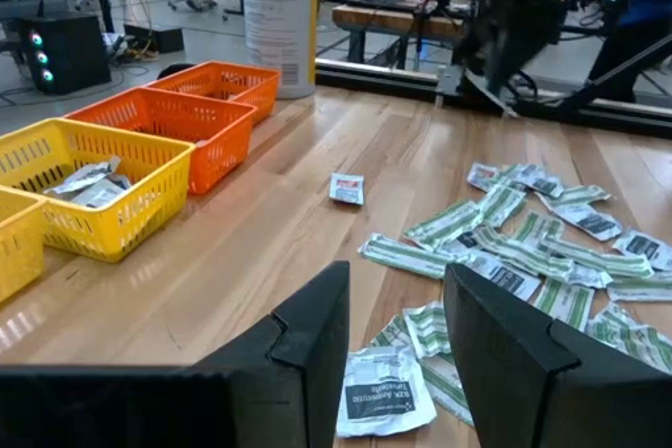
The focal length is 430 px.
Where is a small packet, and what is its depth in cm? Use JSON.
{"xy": [346, 184], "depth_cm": 44.1}
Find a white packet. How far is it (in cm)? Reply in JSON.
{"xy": [670, 258], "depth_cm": 36.9}
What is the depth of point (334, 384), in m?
0.082
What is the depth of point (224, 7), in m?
4.486
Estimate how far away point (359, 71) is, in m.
0.768
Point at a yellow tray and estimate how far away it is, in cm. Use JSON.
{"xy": [26, 160], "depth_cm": 36.6}
